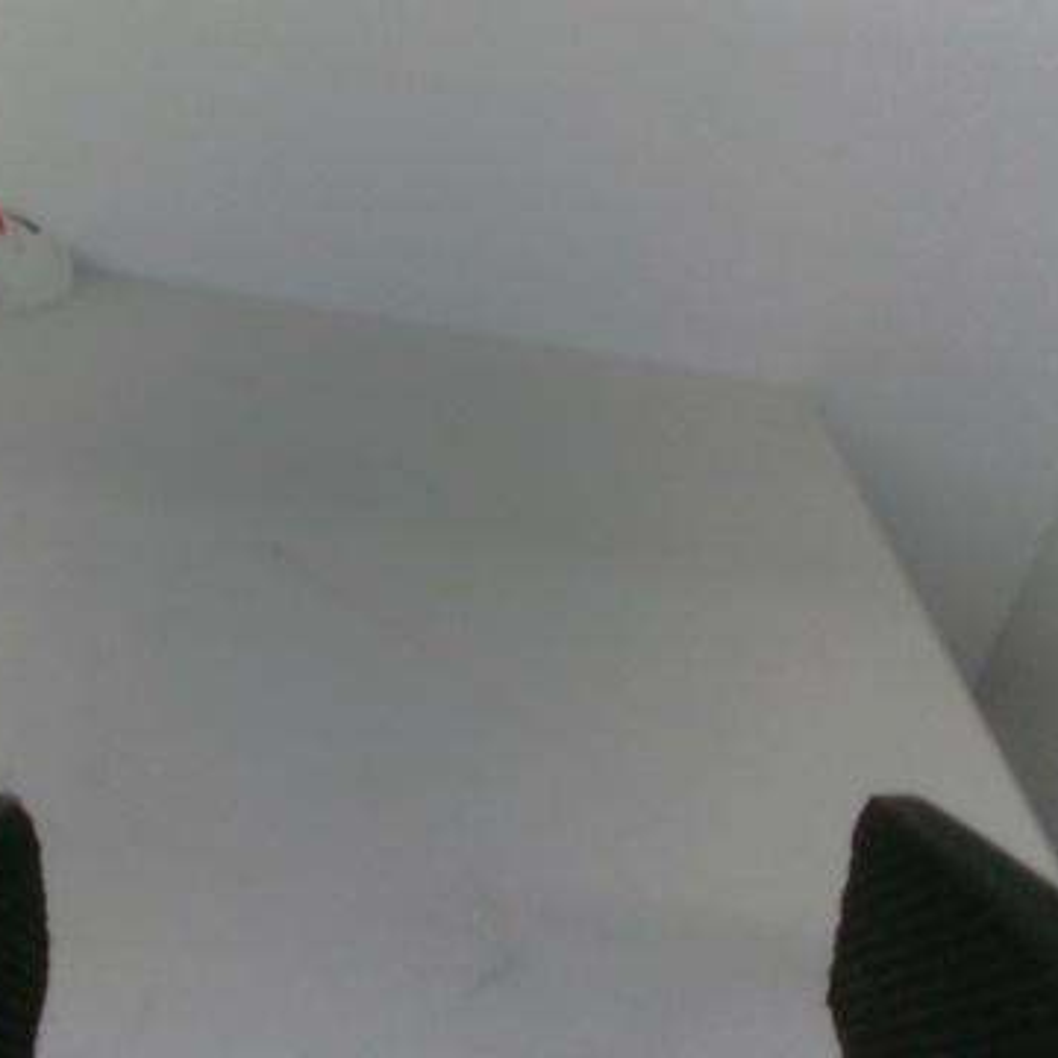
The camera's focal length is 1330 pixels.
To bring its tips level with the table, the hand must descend 5.7 inches.
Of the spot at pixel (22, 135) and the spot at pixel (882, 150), the spot at pixel (22, 135) is lower.
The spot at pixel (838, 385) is 0.0 inches above the table.
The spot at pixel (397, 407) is 0.0 inches above the table.
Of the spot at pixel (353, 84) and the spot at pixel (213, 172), the spot at pixel (213, 172) is lower.
